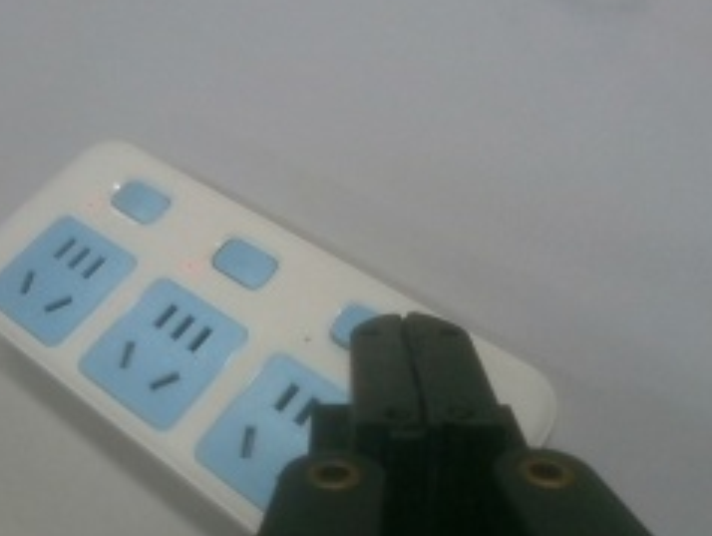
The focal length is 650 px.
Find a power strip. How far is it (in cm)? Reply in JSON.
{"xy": [186, 312], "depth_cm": 17.6}
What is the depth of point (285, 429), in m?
0.157
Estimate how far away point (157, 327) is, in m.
0.174
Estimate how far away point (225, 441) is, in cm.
15.7
